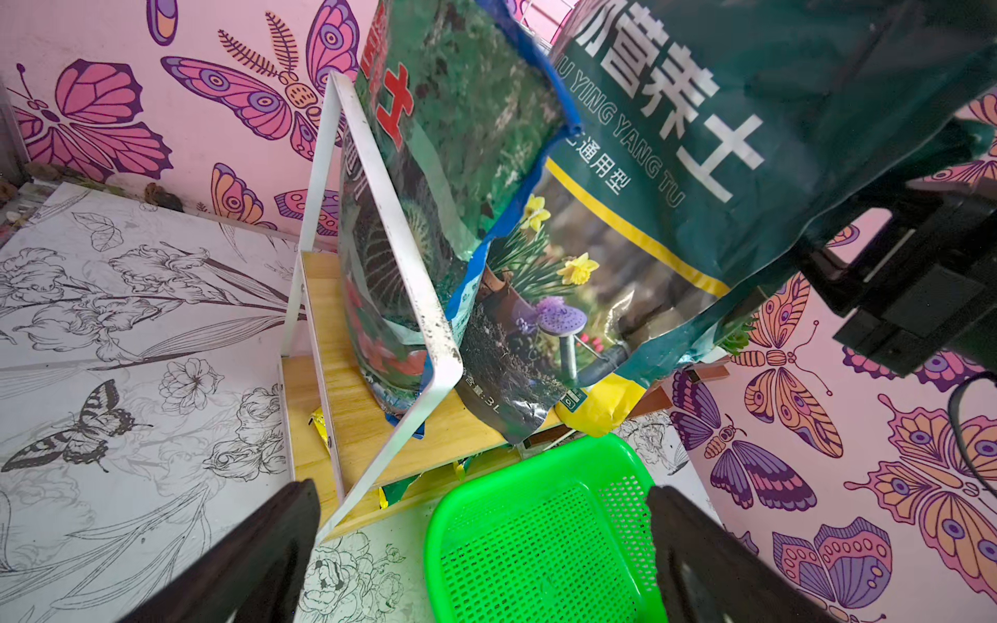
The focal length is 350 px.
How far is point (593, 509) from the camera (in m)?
0.55
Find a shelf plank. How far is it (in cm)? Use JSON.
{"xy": [458, 435], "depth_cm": 28.4}
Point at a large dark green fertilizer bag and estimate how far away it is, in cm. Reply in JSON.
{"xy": [749, 109], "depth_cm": 14.9}
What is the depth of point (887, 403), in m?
0.57
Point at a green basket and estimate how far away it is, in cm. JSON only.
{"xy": [538, 537], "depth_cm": 48.3}
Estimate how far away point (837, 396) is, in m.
0.62
